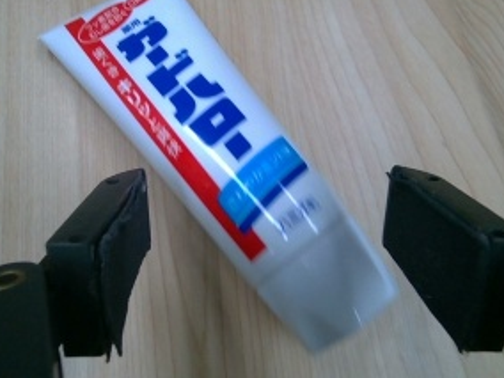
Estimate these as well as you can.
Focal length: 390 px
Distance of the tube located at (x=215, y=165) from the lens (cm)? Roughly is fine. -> about 13 centimetres
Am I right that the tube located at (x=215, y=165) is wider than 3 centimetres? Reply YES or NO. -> YES
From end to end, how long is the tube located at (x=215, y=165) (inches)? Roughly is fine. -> about 6 inches
